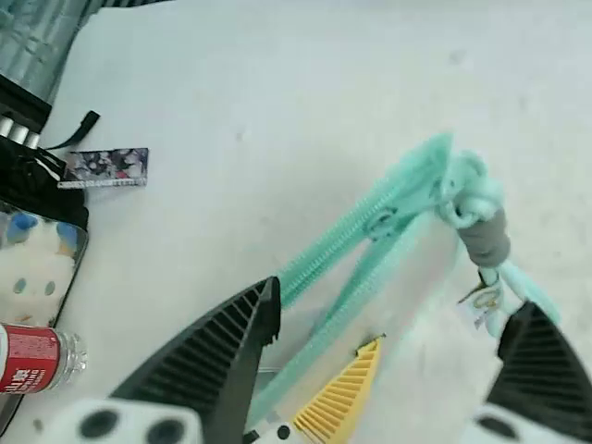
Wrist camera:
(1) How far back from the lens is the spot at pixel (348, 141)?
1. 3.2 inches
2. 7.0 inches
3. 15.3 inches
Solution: 3
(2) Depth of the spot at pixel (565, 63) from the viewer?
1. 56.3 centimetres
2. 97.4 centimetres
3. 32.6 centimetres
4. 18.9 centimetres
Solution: 3
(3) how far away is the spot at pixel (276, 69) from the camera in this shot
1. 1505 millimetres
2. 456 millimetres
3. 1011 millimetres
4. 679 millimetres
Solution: 2
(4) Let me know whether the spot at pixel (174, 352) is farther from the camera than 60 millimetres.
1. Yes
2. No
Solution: 1
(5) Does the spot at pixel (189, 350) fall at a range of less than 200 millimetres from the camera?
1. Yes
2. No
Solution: 1
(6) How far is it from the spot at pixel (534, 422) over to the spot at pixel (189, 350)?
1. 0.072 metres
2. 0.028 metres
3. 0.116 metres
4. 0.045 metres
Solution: 1
